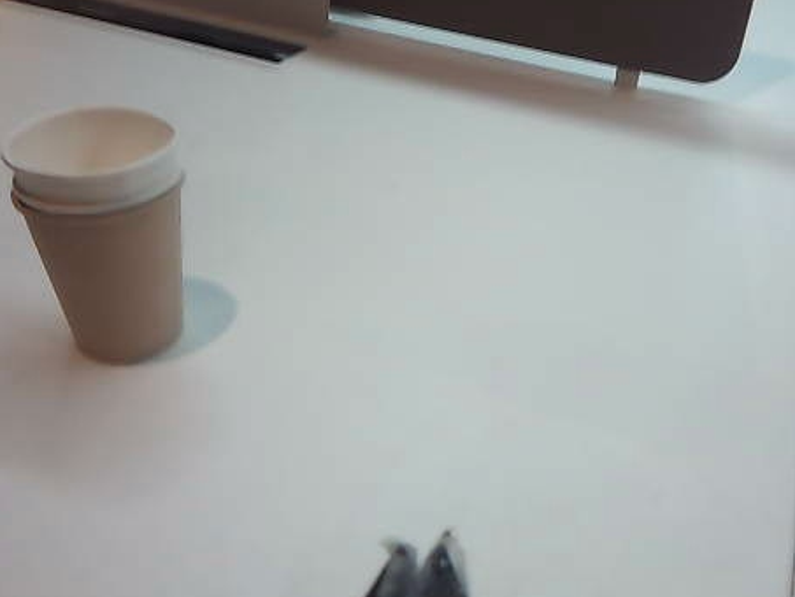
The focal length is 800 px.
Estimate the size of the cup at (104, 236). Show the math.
True size ~ 13.1 cm
Edge pixels: (82, 109), (126, 363)
Size in pixels = sqrt((126 - 82)**2 + (363 - 109)**2) = 258 px
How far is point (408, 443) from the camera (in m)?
0.387
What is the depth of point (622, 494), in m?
0.372
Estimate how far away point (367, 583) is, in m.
0.323
